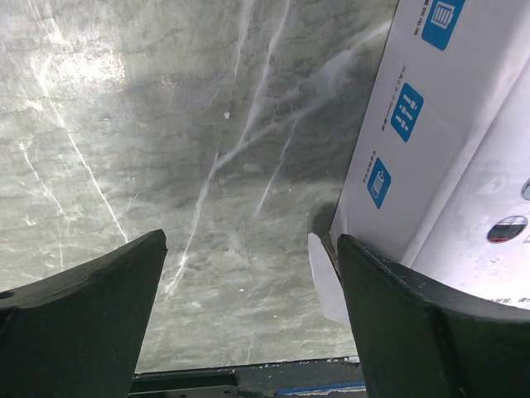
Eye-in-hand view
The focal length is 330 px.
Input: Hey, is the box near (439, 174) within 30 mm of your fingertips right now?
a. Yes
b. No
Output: b
